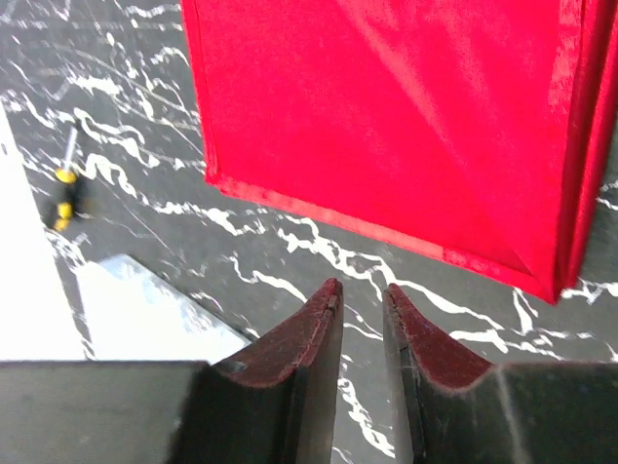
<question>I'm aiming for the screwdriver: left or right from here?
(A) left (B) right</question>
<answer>A</answer>
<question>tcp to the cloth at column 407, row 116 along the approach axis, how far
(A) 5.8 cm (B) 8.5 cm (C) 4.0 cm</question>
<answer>B</answer>
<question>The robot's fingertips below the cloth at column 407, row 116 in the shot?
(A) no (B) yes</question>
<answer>B</answer>
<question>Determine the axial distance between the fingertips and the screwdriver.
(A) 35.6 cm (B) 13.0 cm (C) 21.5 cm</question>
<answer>C</answer>
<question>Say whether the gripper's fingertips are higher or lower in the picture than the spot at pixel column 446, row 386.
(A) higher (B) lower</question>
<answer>A</answer>
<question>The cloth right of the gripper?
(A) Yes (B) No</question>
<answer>A</answer>
